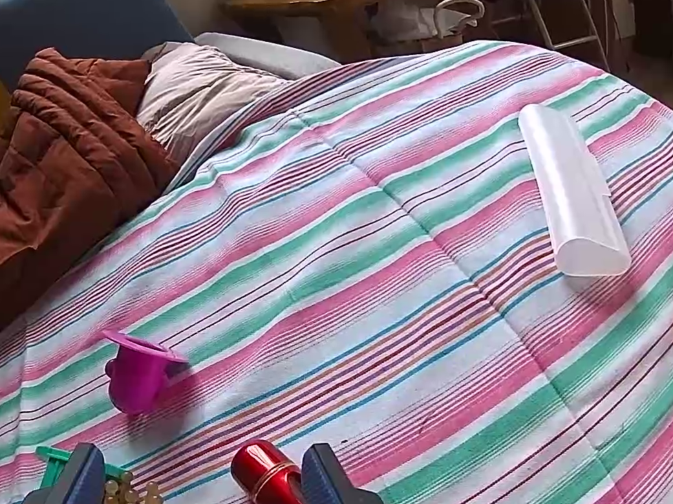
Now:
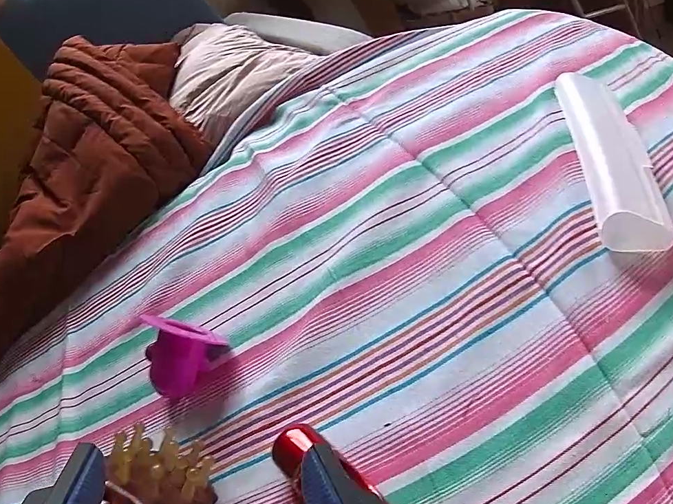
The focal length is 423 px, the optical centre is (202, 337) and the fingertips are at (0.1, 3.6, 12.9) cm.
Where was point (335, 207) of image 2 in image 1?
[296, 230]
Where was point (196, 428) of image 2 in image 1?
[154, 445]
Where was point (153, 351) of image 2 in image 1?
[112, 367]
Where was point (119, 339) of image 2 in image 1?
[80, 354]
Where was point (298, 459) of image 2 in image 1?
[258, 474]
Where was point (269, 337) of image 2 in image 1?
[228, 356]
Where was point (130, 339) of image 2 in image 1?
[90, 354]
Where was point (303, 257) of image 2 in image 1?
[262, 278]
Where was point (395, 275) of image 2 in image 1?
[353, 297]
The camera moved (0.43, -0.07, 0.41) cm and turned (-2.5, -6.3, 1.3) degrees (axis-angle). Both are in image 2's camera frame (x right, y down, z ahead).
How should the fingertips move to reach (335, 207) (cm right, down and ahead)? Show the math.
In image 1: (296, 230)
Lens distortion: too large to triangulate
Estimated depth ≈ 27.5 cm
Right of the camera ≈ 9.3 cm
Down from the camera ≈ -9.0 cm
Offset = (right, down, depth) - fingertips = (9.3, -9.0, 27.5) - (0.1, 3.6, 12.9) = (9.2, -12.6, 14.6) cm
Is that point where the fingertips would close? no
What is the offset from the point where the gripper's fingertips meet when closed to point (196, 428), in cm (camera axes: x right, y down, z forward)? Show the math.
In image 1: (154, 445)
Lens distortion: small
With the camera's turn undone = (154, 445) rotated by (2.5, 6.3, -1.3) degrees = (203, 425)
Parallax in x = 203 - 196 = 7 px, too small to triangulate
Estimated depth ≈ 24.9 cm
Right of the camera ≈ -0.3 cm
Down from the camera ≈ 5.5 cm
Offset = (right, down, depth) - fingertips = (-0.3, 5.5, 24.9) - (0.1, 3.6, 12.9) = (-0.4, 1.9, 12.0) cm
Is that point where the fingertips would close? no
